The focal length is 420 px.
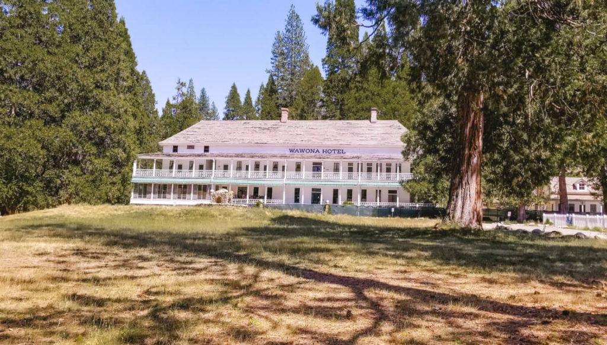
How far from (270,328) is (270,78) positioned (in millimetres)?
74241

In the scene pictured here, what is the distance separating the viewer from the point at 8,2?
34312 mm

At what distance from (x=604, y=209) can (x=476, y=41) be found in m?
44.3

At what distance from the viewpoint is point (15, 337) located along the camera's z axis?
371cm

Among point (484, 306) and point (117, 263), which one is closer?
point (484, 306)

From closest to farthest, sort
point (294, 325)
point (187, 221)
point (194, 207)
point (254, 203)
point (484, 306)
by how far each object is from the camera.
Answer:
point (294, 325)
point (484, 306)
point (187, 221)
point (194, 207)
point (254, 203)

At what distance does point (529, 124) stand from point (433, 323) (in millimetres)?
10588

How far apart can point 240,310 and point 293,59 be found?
2946 inches

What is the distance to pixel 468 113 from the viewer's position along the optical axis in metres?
16.1

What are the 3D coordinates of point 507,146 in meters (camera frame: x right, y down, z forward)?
(9.16, -1.17, 18.92)

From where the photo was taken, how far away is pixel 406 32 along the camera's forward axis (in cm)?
1078

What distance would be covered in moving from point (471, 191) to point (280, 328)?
13.3 m

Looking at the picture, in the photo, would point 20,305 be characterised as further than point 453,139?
No

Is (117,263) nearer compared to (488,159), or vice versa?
(117,263)

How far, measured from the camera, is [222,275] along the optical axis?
695 centimetres

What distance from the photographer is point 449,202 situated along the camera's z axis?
53.2ft

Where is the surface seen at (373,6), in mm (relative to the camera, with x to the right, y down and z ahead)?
(2071, -4893, 12398)

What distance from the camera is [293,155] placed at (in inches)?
1778

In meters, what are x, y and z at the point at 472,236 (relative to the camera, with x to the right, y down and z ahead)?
(5.86, 2.22, 14.61)

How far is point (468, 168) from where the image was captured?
1570cm

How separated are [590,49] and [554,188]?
183ft

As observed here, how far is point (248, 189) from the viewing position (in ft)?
144

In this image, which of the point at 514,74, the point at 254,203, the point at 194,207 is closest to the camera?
the point at 514,74
